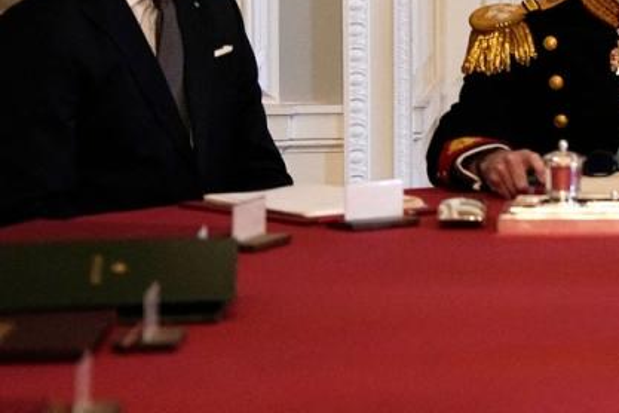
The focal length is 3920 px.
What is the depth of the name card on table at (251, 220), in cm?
566.4
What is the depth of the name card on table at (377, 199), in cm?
603.1
